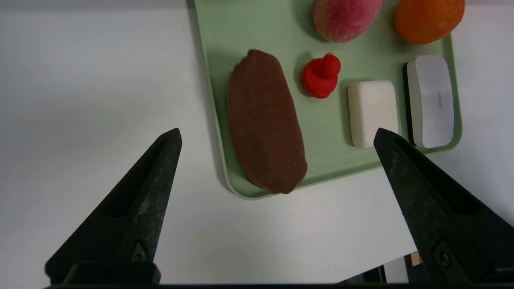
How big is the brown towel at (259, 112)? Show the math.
Physical size ≈ 13.8 cm
Edges: (245, 57), (281, 192)
Apparent size = √((281 − 245)² + (192 − 57)²) = 140 px
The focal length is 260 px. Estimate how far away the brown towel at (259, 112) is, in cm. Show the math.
Distance = focal length × physical size ÷ apparent size = 260 × 13.8 ÷ 140 = 25.6 cm
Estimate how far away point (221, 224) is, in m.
0.300
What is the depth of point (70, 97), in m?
0.255
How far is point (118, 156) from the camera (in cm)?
26.8
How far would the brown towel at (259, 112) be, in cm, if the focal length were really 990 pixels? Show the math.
Distance = focal length × physical size ÷ apparent size = 990 × 13.8 ÷ 140 = 97.6 cm
